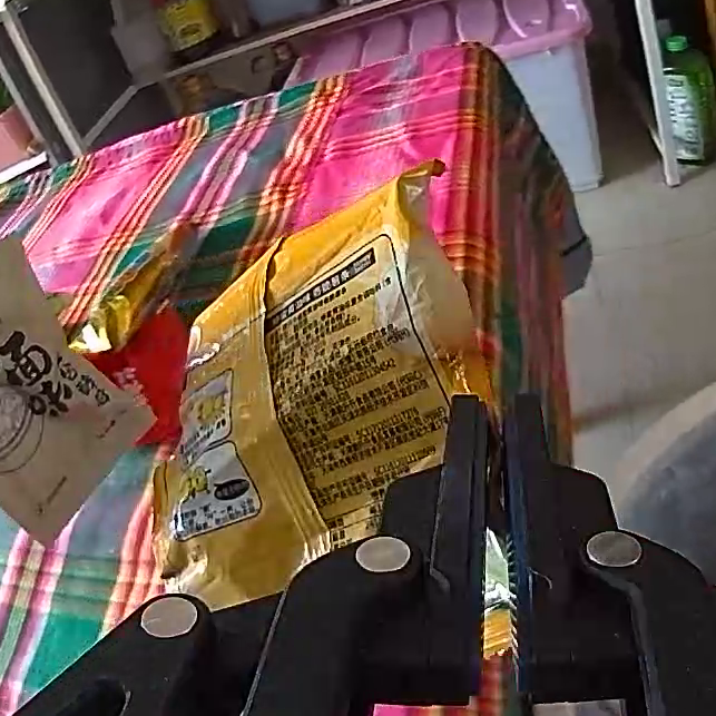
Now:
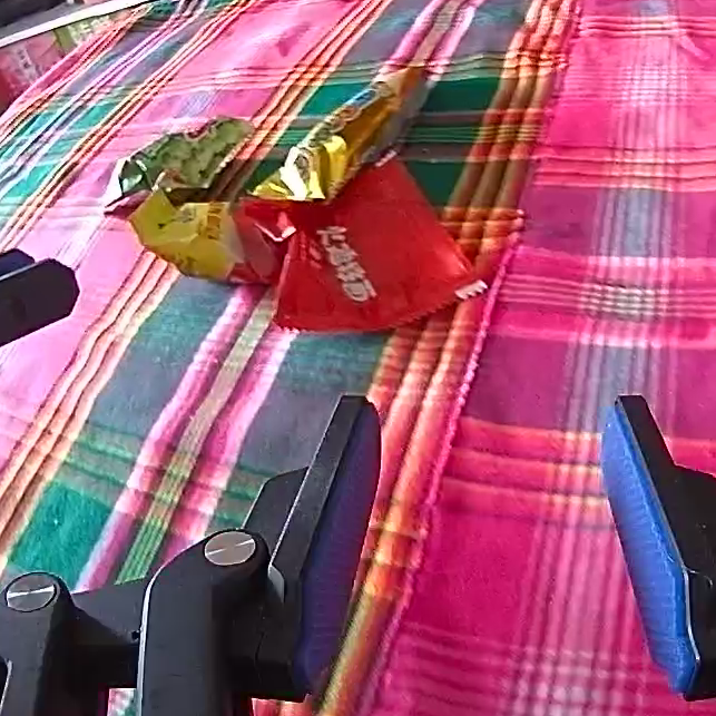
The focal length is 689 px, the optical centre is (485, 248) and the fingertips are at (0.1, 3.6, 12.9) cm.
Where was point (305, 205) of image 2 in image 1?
[103, 355]
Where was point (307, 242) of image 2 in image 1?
[111, 383]
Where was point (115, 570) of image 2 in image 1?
out of view
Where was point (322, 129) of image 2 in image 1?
[110, 292]
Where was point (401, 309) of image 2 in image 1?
[166, 424]
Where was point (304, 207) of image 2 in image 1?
[103, 356]
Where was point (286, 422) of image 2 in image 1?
[94, 519]
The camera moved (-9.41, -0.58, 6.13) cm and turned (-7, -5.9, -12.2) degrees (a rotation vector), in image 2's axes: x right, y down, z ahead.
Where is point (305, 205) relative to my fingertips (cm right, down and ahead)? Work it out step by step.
Match in image 1: (103, 355)
Lens distortion: too large to triangulate
Depth by eye: about 27.2 cm
Right of the camera: about -7.3 cm
Down from the camera: about -1.7 cm
From the fingertips = (right, down, depth) - fingertips = (-7.3, -1.7, 27.2) - (0.1, 3.6, 12.9) = (-7.4, -5.3, 14.3) cm
Between the fingers? no
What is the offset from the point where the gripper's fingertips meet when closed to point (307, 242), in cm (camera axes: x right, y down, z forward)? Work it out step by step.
Match in image 1: (111, 383)
Lens distortion: too large to triangulate
Depth by eye: about 25.8 cm
Right of the camera = (x - centre x) * depth / focal length = (307 - 485) * 25.8 / 689 = -6.7 cm
Down from the camera = (y - centre y) * depth / focal length = (242 - 248) * 25.8 / 689 = -0.2 cm
From the fingertips = (right, down, depth) - fingertips = (-6.7, -0.2, 25.8) - (0.1, 3.6, 12.9) = (-6.8, -3.8, 12.9) cm
Between the fingers? no
